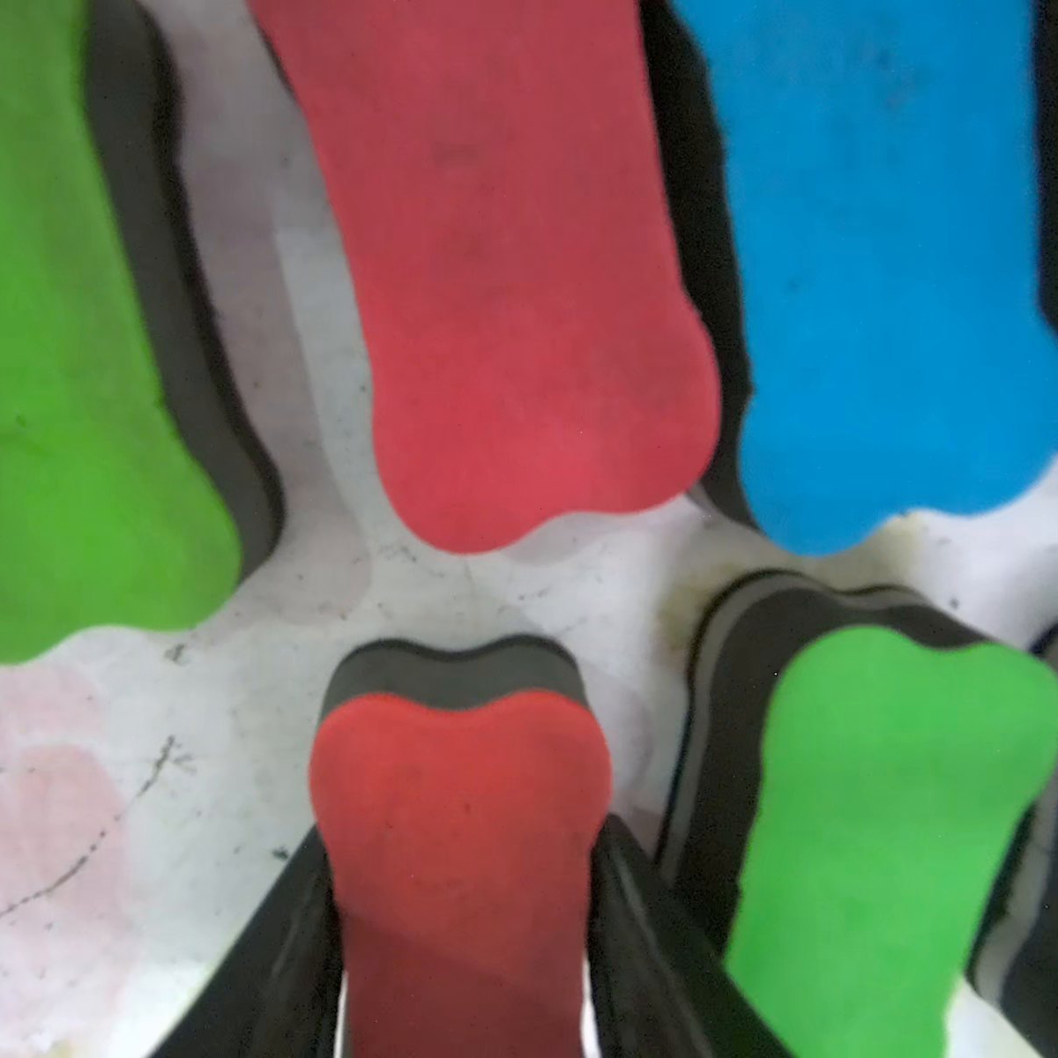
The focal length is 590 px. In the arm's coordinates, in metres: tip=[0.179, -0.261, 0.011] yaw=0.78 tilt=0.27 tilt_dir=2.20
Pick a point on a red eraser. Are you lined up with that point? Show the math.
Red eraser: pixel (458, 804)
Going straight down, the gripper lands at: (467, 851)
Gap right in the picture: about -0.002 m
Gap up in the picture: about 0.021 m
Picture right, in the arm's axes = (cos(yaw), sin(yaw)) = (cos(0.78), sin(0.78)) = (0.711, 0.703)
Picture up, in the arm's axes = (-sin(yaw), cos(yaw)) = (-0.703, 0.711)
Move = gap right * picture right + gap up * picture up = -0.002 * (0.711, 0.703) + 0.021 * (-0.703, 0.711) = (-0.016, 0.014) m
Goal = tip + move = (0.179, -0.261) + (-0.016, 0.014) = (0.163, -0.247) m
Length of the move = sqrt((-0.016)^2 + 0.014^2) = 0.021 m
Lined up (within 0.02 m)? 0.021 >= 0.02, so no
